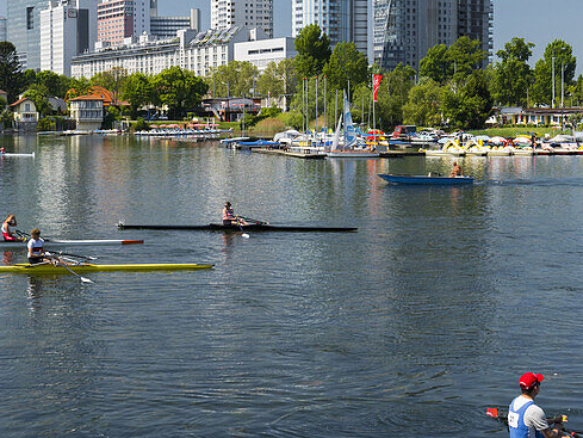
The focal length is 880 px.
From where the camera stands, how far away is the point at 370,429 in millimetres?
20366

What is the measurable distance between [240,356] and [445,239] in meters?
26.2

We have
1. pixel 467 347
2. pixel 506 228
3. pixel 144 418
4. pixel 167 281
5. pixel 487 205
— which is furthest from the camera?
pixel 487 205

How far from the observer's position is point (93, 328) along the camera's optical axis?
95.6ft

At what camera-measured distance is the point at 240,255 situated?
4334 cm

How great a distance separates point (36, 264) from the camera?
123 ft

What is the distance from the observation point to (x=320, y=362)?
83.6 ft

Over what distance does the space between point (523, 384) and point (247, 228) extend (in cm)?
3344

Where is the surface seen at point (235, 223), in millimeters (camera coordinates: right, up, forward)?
(-3216, -250, 50089)

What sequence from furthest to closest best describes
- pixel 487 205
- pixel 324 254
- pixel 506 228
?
1. pixel 487 205
2. pixel 506 228
3. pixel 324 254

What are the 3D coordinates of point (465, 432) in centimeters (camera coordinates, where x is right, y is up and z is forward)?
(388, -475, 2027)

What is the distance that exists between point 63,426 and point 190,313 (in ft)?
36.2

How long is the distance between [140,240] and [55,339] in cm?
1892

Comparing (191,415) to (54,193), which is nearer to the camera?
(191,415)

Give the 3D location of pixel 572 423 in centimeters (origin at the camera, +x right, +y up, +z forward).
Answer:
(641, -462, 2073)

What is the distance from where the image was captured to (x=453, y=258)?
143 feet

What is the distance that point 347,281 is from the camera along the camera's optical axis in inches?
1485

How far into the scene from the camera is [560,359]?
25840 millimetres

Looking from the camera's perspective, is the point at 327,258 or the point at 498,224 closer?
the point at 327,258

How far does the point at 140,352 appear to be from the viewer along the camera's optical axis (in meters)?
26.3

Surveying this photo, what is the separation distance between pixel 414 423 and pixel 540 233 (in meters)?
34.1

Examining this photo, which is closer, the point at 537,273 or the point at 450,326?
the point at 450,326

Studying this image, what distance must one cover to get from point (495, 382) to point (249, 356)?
6.95m
